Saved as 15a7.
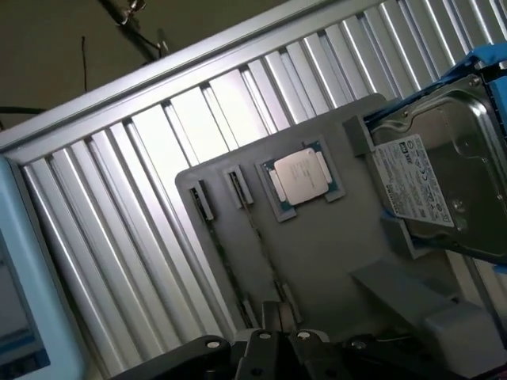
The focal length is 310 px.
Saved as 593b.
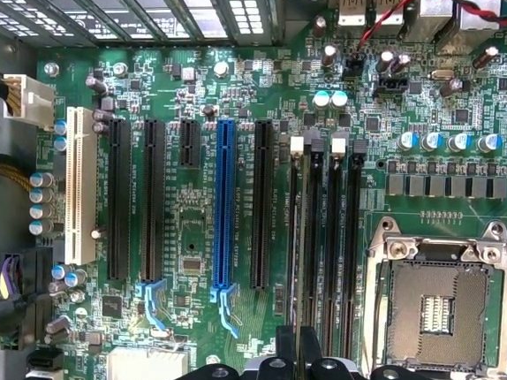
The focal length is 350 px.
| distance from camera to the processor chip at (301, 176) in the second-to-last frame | 27 centimeters |
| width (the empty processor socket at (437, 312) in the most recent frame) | 5 centimeters |
